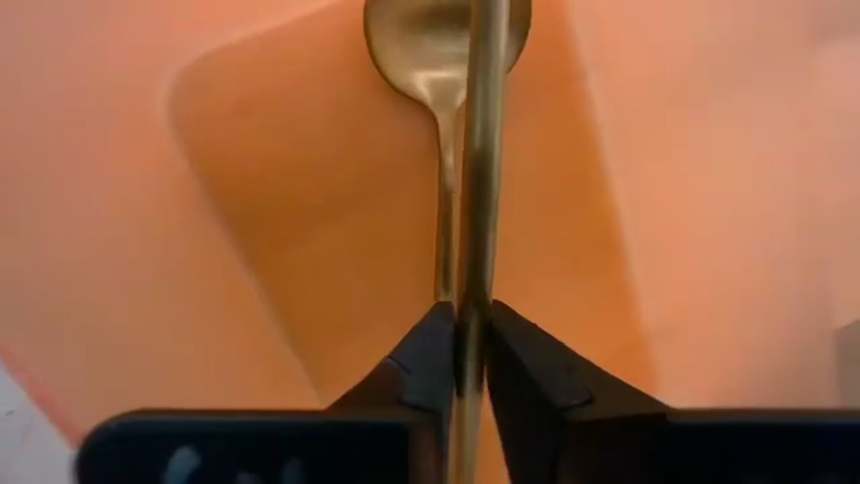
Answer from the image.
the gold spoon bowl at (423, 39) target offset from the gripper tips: 1.2 cm to the left / 6.6 cm up / 2.0 cm forward.
